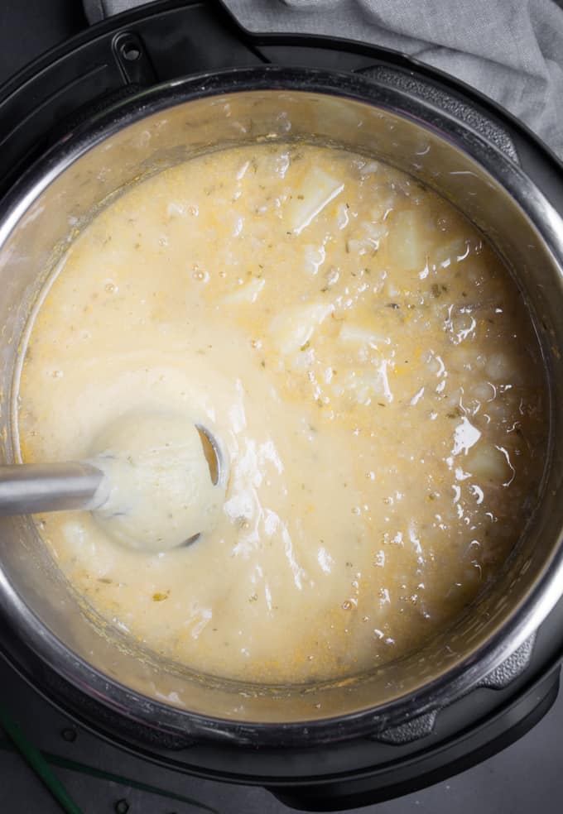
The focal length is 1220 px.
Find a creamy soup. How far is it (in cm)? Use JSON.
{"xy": [295, 409], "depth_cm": 49.6}
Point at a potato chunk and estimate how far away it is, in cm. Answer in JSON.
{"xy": [311, 198], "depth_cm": 49.5}
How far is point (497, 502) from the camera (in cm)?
50.1
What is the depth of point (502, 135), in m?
0.464
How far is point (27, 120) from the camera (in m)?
0.479
